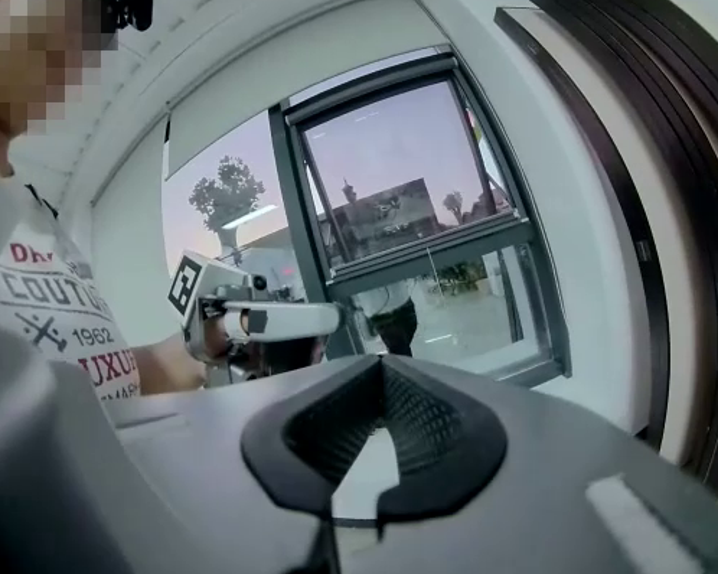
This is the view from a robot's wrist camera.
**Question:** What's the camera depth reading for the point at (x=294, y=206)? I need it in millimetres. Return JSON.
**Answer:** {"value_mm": 818}

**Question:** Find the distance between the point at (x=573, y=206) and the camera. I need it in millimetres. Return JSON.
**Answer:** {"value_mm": 418}

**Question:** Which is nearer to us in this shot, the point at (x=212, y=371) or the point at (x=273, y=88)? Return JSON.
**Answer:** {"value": "point at (x=212, y=371)"}

